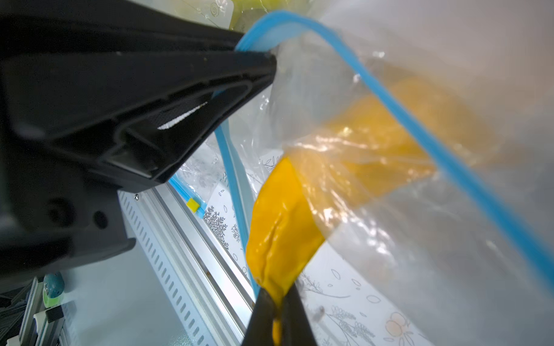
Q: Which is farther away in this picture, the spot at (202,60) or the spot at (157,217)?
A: The spot at (157,217).
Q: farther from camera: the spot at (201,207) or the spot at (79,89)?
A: The spot at (201,207).
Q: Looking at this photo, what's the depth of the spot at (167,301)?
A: About 28.3cm.
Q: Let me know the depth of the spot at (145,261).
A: About 31.0cm.
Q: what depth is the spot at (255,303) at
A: About 7.3cm.
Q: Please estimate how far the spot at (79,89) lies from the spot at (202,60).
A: About 3.4cm.
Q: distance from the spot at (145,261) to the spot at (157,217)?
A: About 7.2cm.
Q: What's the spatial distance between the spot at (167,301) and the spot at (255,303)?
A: About 28.3cm.
